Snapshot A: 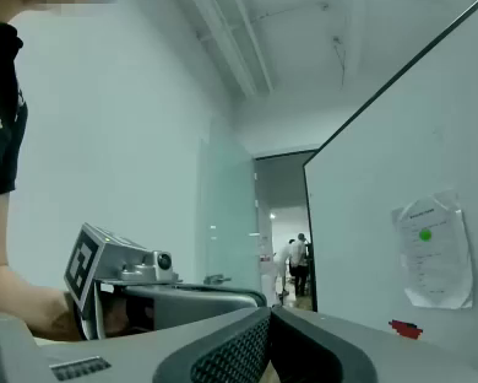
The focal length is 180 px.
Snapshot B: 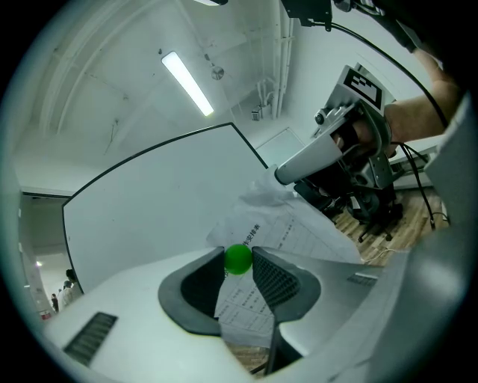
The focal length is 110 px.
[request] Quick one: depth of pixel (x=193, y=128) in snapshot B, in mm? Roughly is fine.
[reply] 2424
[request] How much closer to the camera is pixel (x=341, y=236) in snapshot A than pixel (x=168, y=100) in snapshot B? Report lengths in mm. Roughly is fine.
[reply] 873
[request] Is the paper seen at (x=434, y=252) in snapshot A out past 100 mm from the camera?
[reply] Yes
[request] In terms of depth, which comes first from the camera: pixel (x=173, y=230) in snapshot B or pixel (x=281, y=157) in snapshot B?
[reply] pixel (x=173, y=230) in snapshot B
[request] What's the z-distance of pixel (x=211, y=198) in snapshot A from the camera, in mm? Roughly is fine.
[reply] 1537
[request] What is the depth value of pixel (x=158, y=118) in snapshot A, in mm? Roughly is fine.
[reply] 1304
